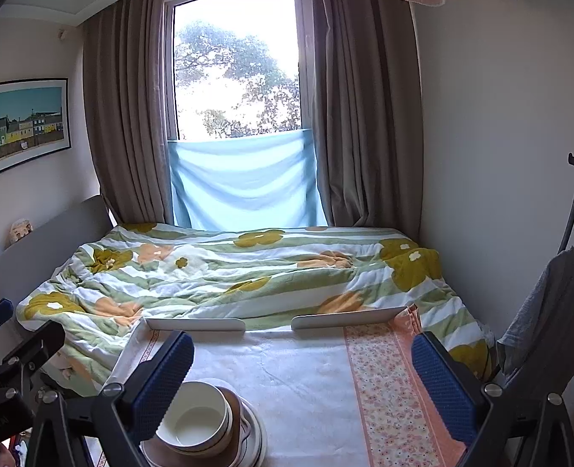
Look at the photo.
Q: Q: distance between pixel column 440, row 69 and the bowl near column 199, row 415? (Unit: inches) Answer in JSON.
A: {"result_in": 60.1}
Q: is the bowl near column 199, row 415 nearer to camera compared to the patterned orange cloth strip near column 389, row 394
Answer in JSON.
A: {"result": true}
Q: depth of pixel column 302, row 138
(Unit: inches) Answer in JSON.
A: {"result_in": 61.0}
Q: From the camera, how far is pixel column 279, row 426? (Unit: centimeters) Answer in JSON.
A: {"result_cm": 32.3}
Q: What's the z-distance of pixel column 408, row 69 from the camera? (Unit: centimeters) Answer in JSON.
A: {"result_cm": 113.6}
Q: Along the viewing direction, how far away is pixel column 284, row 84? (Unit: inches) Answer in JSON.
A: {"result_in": 57.4}
